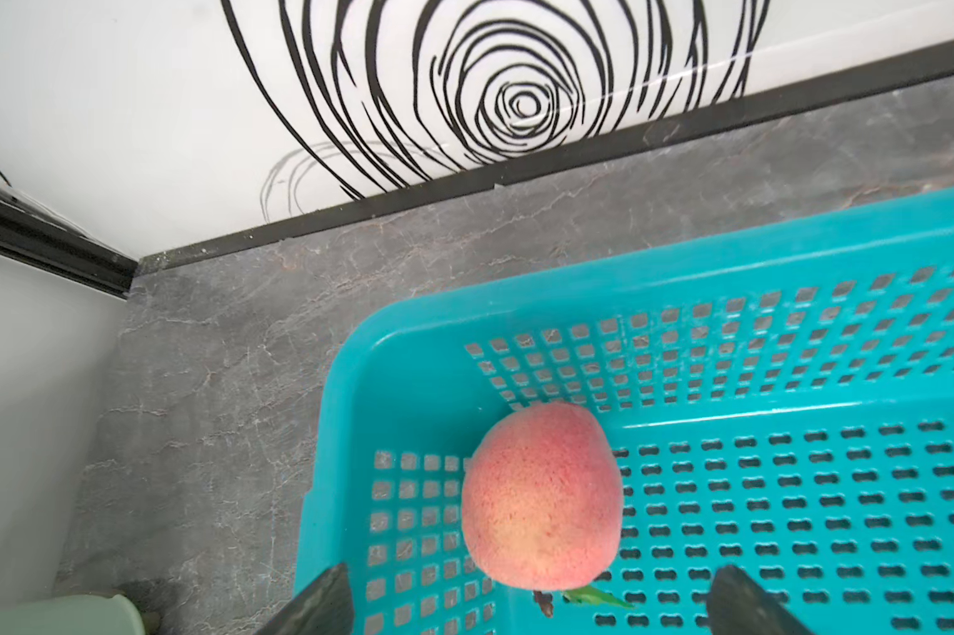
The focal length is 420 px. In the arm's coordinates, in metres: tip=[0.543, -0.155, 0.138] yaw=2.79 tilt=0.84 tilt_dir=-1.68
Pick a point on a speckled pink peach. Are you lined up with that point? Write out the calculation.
Speckled pink peach: at (542, 492)
Spot straight below the gripper: (571, 556)
Gap right in the image ≈ -0.009 m
Gap up in the image ≈ 0.020 m
Image right, in the arm's axes = (cos(yaw), sin(yaw)) = (cos(2.79), sin(2.79)) = (-0.939, 0.344)
Image up, in the arm's axes = (-sin(yaw), cos(yaw)) = (-0.344, -0.939)
Move = gap right × image right + gap up × image up = -0.009 × (-0.939, 0.344) + 0.020 × (-0.344, -0.939) = (0.002, -0.022) m
Target = tip + move = (0.543, -0.155) + (0.002, -0.022) = (0.545, -0.177) m
Distance to move = √(0.002² + (-0.022)²) = 0.022 m
Lined up (within 0.02 m)? 0.022 ≥ 0.02, so no
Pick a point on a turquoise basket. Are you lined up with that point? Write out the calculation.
Turquoise basket: at (851, 383)
Spot straight below the gripper: (571, 556)
Gap right in the image ≈ 0.120 m
Gap up in the image ≈ 0.064 m
Image right, in the arm's axes = (cos(yaw), sin(yaw)) = (cos(2.79), sin(2.79)) = (-0.939, 0.344)
Image up, in the arm's axes = (-sin(yaw), cos(yaw)) = (-0.344, -0.939)
Move = gap right × image right + gap up × image up = 0.120 × (-0.939, 0.344) + 0.064 × (-0.344, -0.939) = (-0.135, -0.019) m
Target = tip + move = (0.543, -0.155) + (-0.135, -0.019) = (0.408, -0.174) m
Distance to move = √((-0.135)² + (-0.019)²) = 0.136 m
Lined up (within 0.02 m)? 0.136 ≥ 0.02, so no
